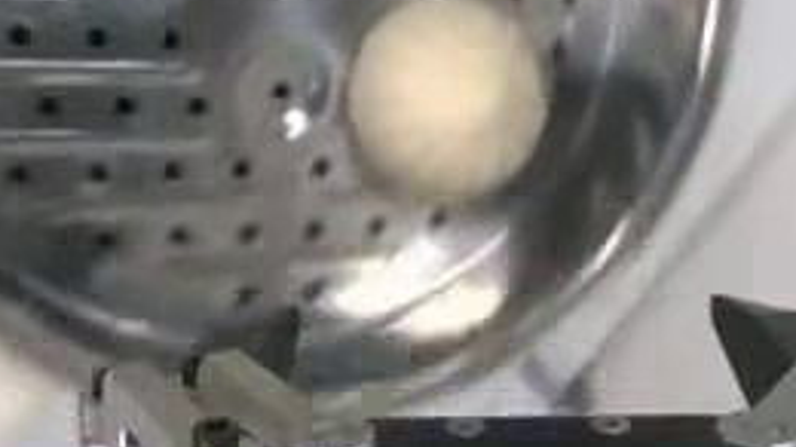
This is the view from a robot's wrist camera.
### Could you tell me the width of the baozi at (448, 93)?
a: 0.076 m b: 0.052 m
a

